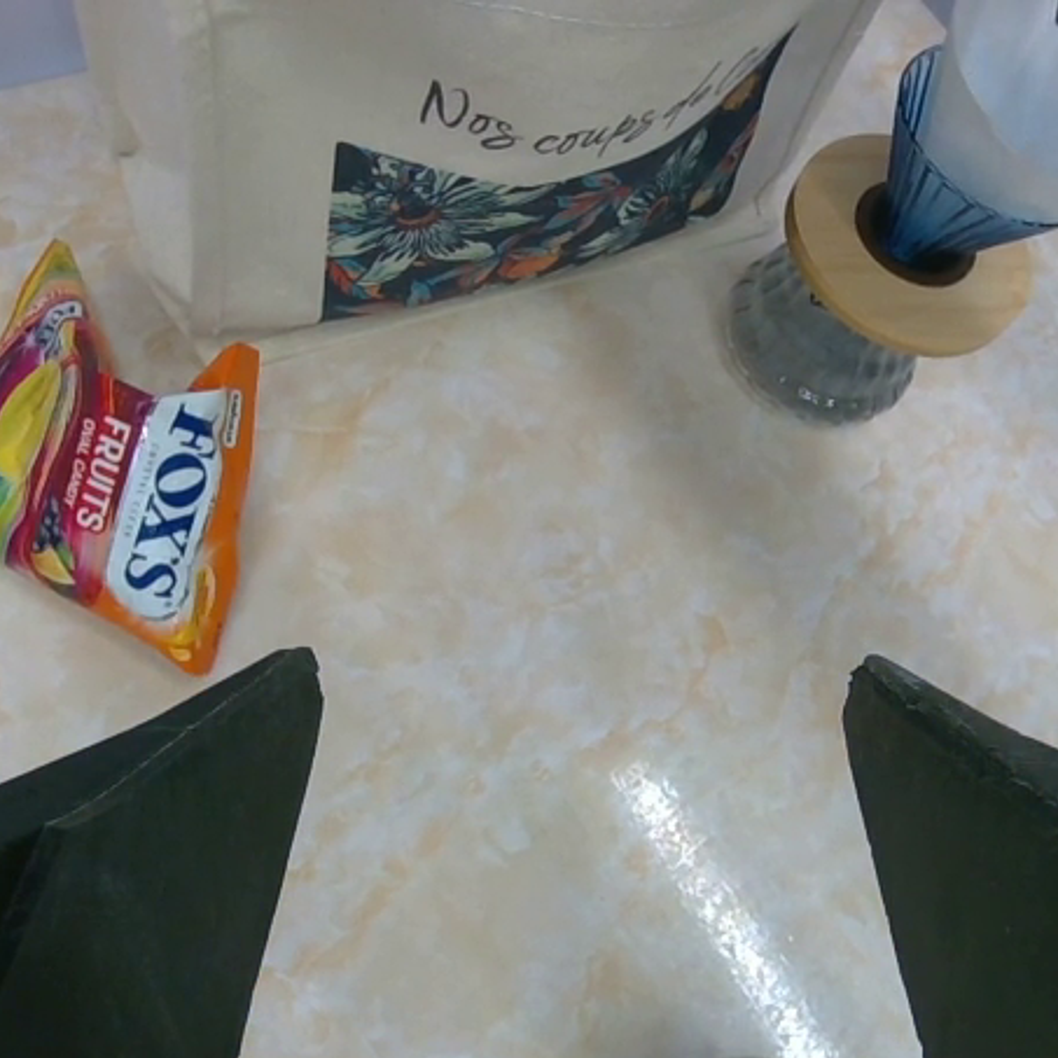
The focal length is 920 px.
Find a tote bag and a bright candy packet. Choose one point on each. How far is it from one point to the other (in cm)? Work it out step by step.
Tote bag: at (337, 157), depth ≈ 32.6 cm
Bright candy packet: at (103, 489), depth ≈ 33.9 cm
Offset in the image plane ≈ 14.9 cm
Depth offset = 33.9 − 32.6 = 1.3 cm
Straight-line distance = √(offset in the image plane² + depth offset²) = √(14.9² + 1.3²) = 15.0 cm
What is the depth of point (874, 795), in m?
0.134
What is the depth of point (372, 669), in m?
0.400
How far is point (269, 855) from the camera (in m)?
0.127
